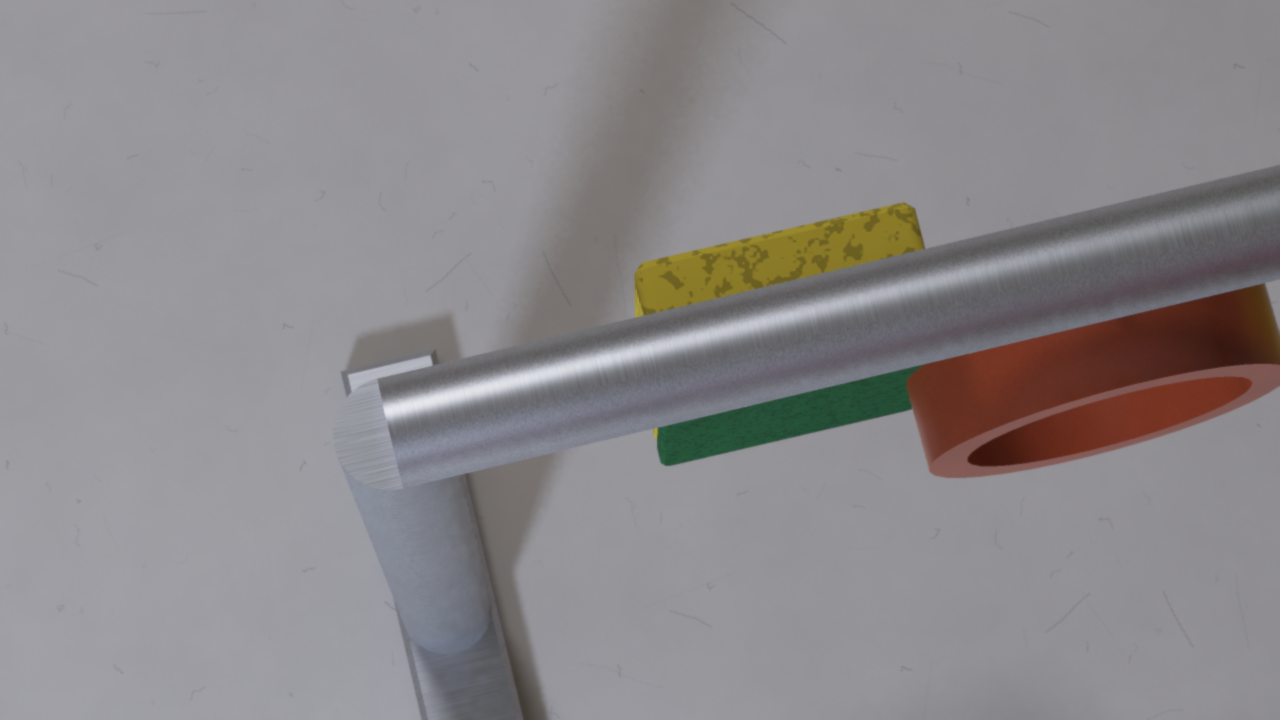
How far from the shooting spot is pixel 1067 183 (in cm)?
132.2

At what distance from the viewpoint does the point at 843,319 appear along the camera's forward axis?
3.264 feet

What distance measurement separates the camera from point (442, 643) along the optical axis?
4.125 feet

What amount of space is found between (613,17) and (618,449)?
139 millimetres

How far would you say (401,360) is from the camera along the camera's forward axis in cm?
129.9

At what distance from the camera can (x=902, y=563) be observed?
1.297 metres

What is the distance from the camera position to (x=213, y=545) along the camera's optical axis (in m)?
1.299

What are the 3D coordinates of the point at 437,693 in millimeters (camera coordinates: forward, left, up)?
(1277, 61, -101)

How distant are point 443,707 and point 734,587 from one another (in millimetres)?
97

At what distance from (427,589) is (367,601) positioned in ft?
0.475

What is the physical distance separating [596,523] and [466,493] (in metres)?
0.042

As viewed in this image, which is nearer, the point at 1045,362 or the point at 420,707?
the point at 1045,362

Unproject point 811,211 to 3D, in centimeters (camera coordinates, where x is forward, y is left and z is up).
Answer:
(132.0, -5.4, 4.6)

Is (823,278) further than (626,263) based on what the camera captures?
No

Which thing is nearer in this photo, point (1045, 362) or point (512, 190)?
point (1045, 362)

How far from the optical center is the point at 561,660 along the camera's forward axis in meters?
1.291

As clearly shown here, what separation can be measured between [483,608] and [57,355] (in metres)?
0.167

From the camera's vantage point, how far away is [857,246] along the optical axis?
1.032 metres

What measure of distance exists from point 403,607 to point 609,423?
0.227 m

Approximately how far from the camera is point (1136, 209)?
3.292 ft

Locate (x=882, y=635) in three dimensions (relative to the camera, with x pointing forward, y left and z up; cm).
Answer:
(129.3, -7.4, -8.4)
